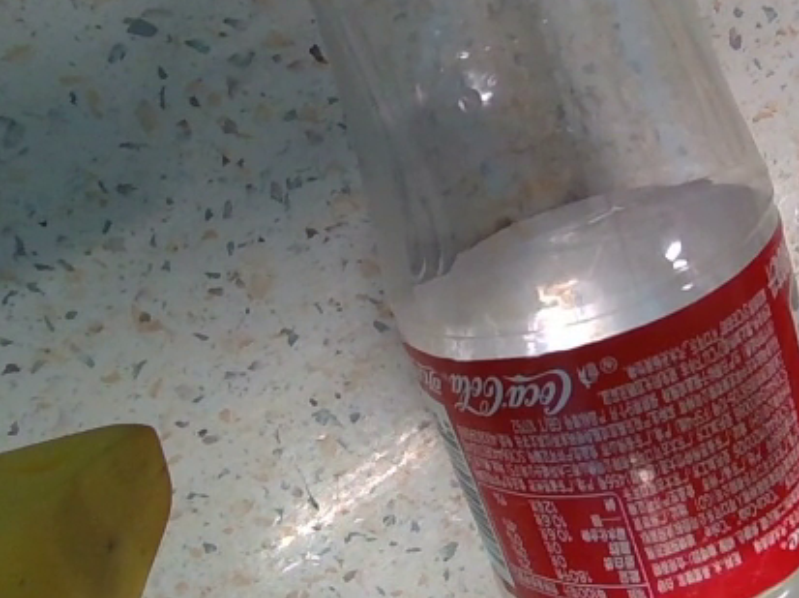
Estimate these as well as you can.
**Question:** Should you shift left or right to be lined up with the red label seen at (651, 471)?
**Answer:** right

